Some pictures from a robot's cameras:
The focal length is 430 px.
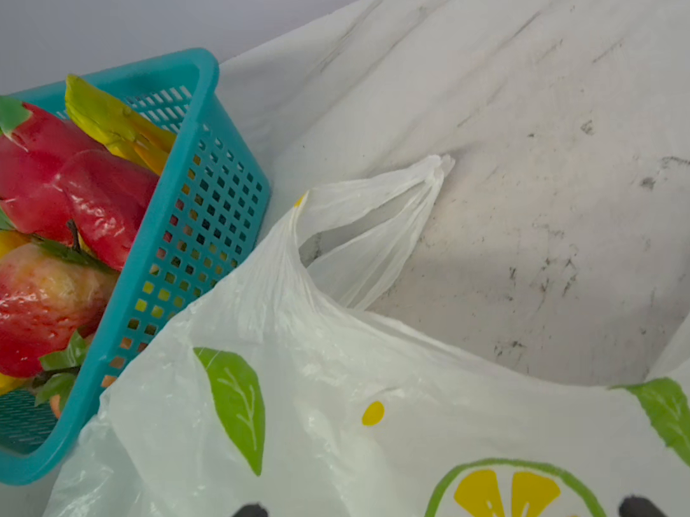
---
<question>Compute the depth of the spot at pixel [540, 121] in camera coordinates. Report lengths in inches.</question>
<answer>The camera is separated from the spot at pixel [540, 121] by 11.0in.</answer>
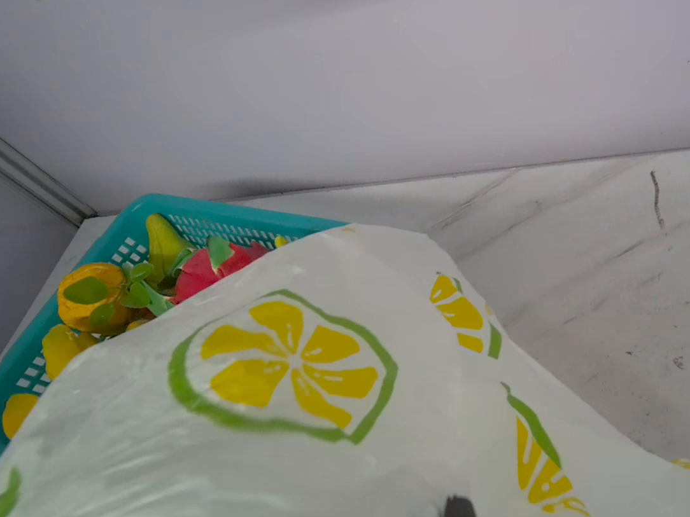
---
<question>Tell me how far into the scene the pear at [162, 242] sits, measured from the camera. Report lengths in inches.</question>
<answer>The depth of the pear at [162, 242] is 20.5in.</answer>
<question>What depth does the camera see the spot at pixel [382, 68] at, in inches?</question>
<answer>In this image, the depth of the spot at pixel [382, 68] is roughly 17.8in.</answer>
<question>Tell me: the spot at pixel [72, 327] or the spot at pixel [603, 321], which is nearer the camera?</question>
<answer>Between the spot at pixel [72, 327] and the spot at pixel [603, 321], the one that comes first in depth is the spot at pixel [603, 321].</answer>
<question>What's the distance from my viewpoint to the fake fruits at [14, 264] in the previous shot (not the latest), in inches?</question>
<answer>From where the picture was taken, the fake fruits at [14, 264] in the previous shot (not the latest) is about 11.3in away.</answer>
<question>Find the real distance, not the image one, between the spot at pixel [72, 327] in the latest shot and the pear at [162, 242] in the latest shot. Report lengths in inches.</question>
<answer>The 3D distance between the spot at pixel [72, 327] in the latest shot and the pear at [162, 242] in the latest shot comes to 4.3in.</answer>
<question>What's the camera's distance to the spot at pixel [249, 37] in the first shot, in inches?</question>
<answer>The range from the camera to the spot at pixel [249, 37] in the first shot is 20.6in.</answer>
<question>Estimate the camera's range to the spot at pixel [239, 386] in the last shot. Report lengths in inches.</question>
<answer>The camera sees the spot at pixel [239, 386] in the last shot at a depth of 5.1in.</answer>
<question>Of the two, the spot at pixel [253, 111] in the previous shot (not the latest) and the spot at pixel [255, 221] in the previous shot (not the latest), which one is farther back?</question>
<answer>Of the spot at pixel [253, 111] in the previous shot (not the latest) and the spot at pixel [255, 221] in the previous shot (not the latest), the one sitting further away is the spot at pixel [253, 111] in the previous shot (not the latest).</answer>
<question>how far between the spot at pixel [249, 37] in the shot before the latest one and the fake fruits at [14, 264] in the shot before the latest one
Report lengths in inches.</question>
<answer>Measured in 3D, the distance from the spot at pixel [249, 37] in the shot before the latest one to the fake fruits at [14, 264] in the shot before the latest one is 13.5in.</answer>
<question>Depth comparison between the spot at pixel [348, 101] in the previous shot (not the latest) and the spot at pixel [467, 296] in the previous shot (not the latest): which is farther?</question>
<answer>Looking at the spot at pixel [348, 101] in the previous shot (not the latest) and the spot at pixel [467, 296] in the previous shot (not the latest), the one further back is the spot at pixel [348, 101] in the previous shot (not the latest).</answer>
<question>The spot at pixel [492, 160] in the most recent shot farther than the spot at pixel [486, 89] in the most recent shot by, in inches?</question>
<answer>The depth gap between the spot at pixel [486, 89] in the most recent shot and the farther spot at pixel [492, 160] in the most recent shot is 2.7in.</answer>
